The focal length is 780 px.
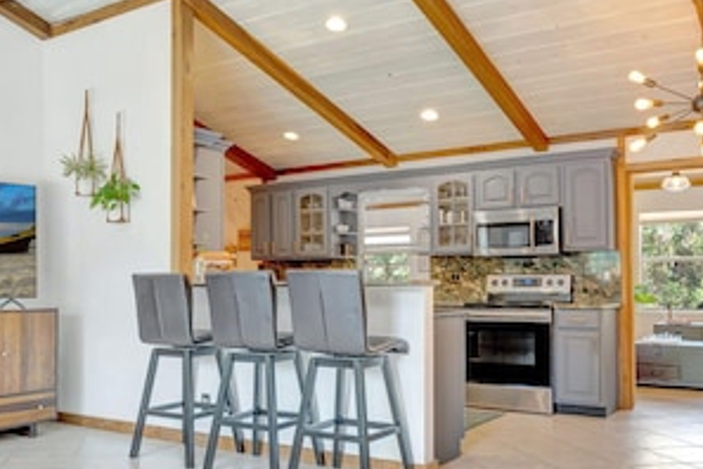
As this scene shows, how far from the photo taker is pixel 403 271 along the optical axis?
25.8ft

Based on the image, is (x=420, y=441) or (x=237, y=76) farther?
(x=237, y=76)

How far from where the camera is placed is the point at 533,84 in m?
6.21

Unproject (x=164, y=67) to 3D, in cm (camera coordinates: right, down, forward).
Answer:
(-131, -115, 534)

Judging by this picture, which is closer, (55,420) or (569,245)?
(55,420)

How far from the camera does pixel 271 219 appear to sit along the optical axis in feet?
28.1

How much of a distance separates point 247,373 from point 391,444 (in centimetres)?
106

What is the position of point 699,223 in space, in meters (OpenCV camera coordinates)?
(4.64, -0.13, 10.86)

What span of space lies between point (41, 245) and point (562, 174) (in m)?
4.41

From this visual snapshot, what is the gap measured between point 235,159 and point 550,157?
3346 millimetres

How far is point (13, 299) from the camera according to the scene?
17.8ft

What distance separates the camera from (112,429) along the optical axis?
538cm

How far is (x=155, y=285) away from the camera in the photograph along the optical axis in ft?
14.9

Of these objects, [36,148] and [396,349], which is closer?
[396,349]

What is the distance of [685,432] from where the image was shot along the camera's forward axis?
229 inches

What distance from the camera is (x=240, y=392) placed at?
495cm

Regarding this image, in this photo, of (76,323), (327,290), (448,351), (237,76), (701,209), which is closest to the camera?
(327,290)

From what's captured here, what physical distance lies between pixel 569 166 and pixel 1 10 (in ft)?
15.7

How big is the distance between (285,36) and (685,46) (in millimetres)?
2811

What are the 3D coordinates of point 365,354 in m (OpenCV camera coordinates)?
(0.06, 0.60, 3.92)

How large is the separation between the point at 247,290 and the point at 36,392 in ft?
6.54

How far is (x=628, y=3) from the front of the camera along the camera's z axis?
202 inches

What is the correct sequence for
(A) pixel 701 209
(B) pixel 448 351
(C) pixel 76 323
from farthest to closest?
(A) pixel 701 209 → (C) pixel 76 323 → (B) pixel 448 351
